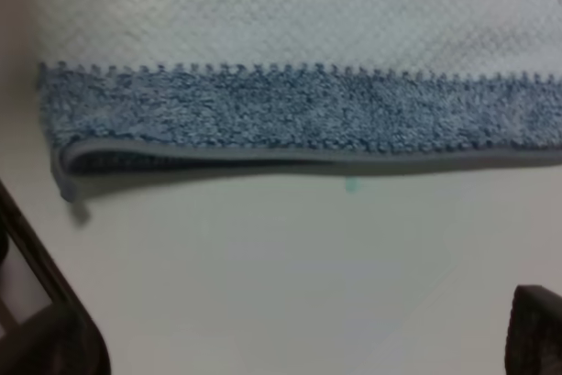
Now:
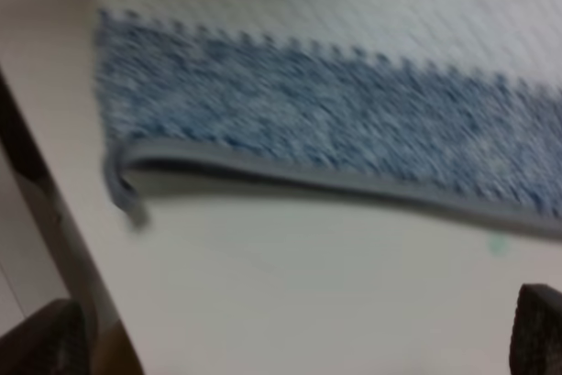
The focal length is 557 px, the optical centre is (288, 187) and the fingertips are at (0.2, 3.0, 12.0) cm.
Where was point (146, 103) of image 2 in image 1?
[79, 117]
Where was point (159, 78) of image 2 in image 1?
[87, 102]
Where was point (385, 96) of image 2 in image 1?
[249, 92]
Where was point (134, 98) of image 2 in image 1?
[70, 115]
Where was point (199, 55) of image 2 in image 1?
[112, 85]
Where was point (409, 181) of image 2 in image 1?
[276, 146]
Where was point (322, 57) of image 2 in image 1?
[200, 73]
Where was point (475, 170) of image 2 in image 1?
[320, 131]
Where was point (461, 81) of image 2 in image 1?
[295, 73]
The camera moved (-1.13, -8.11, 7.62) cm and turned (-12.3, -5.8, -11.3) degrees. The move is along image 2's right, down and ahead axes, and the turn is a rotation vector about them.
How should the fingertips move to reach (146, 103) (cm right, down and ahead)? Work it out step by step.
Match in image 1: (79, 117)
Lens distortion: small
Without the rotation = (79, 117) rotated by (12.3, 5.8, 11.3) degrees = (161, -41)
Disparity in y = -41 - 103 = -144 px
Pixels from centre = -41 - 187 = -228 px
Depth = (focal length * move down - pixels from centre * move ahead) / disparity = (557 * (-8.11) - (-228) * 7.62) / (-144) = (-4517.27 - (-1737.36)) / (-144) = -2779.91 / (-144) = 19.3 cm
Right of the camera = (x - centre x) * depth / focal length = (146 - 288) * 19.3 / 557 = -4.9 cm
Down from the camera = (y - centre y) * depth / focal length = (103 - 187) * 19.3 / 557 = -2.9 cm
From the fingertips = (right, down, depth) - fingertips = (-4.9, -2.9, 19.3) - (0.2, 3.0, 12.0) = (-5.1, -5.9, 7.3) cm
Between the fingers? no
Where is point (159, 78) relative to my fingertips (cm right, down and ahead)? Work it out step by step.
Match in image 1: (87, 102)
Lens distortion: small
Without the rotation = (87, 102) rotated by (12.3, 5.8, 11.3) degrees = (171, -56)
Disparity in y = -56 - 78 = -134 px
Pixels from centre = -56 - 187 = -243 px
Depth = (focal length * move down - pixels from centre * move ahead) / disparity = (557 * (-8.11) - (-243) * 7.62) / (-134) = (-4517.27 - (-1851.66)) / (-134) = -2665.61 / (-134) = 19.9 cm
Right of the camera = (x - centre x) * depth / focal length = (159 - 288) * 19.9 / 557 = -4.6 cm
Down from the camera = (y - centre y) * depth / focal length = (78 - 187) * 19.9 / 557 = -3.9 cm
From the fingertips = (right, down, depth) - fingertips = (-4.6, -3.9, 19.9) - (0.2, 3.0, 12.0) = (-4.8, -6.9, 7.9) cm
Between the fingers? no
